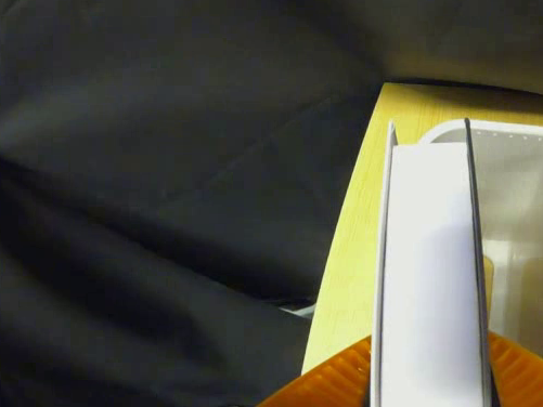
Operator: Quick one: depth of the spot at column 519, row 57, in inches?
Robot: 8 in
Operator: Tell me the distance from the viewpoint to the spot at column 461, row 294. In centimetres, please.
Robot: 9 cm
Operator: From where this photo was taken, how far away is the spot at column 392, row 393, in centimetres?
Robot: 8 cm
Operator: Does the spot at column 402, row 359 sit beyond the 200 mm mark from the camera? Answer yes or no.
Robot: No
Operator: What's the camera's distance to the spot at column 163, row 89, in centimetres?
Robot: 34 cm
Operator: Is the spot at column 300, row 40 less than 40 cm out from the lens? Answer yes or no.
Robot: Yes
